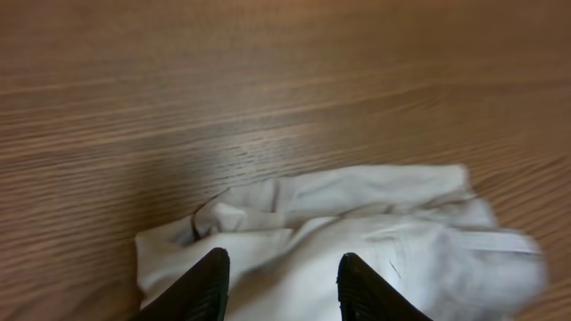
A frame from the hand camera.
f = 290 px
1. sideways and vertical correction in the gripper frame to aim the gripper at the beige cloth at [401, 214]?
right by 98 millimeters / down by 76 millimeters
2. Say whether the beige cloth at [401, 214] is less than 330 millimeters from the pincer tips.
yep
